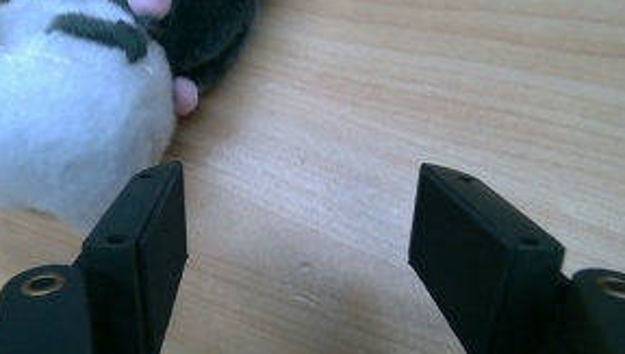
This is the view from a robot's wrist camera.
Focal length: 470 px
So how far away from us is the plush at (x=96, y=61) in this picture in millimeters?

It's about 94 mm away.

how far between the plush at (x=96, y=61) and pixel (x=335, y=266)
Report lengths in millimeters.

About 78 mm apart.

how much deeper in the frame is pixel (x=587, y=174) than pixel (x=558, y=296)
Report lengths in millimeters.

75 mm, approximately.

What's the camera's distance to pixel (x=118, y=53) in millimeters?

Roughly 98 mm from the viewpoint.

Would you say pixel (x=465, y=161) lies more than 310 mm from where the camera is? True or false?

false

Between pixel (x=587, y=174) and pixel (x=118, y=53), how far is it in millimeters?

About 135 mm, straight-line.

